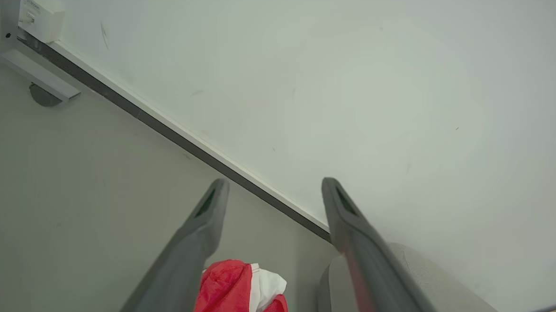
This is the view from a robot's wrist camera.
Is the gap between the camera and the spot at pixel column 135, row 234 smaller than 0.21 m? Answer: no
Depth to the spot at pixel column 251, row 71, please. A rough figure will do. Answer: around 0.61 m
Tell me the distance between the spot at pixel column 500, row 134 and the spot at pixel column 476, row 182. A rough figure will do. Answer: around 0.17 m
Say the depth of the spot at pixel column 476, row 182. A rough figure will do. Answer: around 0.74 m
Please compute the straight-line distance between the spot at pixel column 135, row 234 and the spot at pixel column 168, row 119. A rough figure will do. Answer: around 0.35 m
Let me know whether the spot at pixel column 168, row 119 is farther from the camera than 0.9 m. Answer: no
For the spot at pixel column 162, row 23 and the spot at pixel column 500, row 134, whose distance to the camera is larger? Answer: the spot at pixel column 500, row 134
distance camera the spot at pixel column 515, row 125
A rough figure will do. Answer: around 0.63 m
